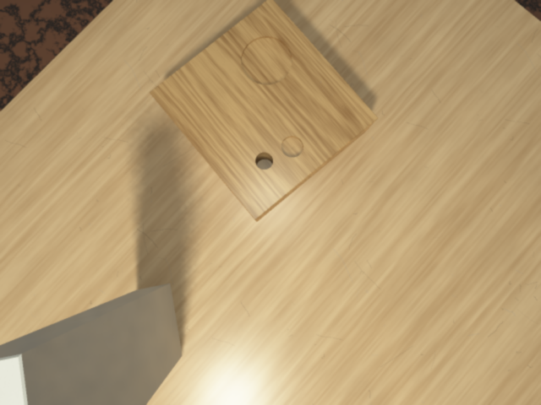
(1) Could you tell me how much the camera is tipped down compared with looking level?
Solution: Around 85 degrees
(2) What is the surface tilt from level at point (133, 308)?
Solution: Around 90 degrees
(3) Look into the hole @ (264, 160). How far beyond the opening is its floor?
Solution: Around 0.03 m
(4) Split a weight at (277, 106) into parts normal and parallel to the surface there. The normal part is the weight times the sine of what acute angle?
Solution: Around 90 degrees
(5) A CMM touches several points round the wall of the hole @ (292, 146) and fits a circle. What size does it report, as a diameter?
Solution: Around 0.02 m
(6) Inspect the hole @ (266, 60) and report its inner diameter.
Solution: Around 0.05 m
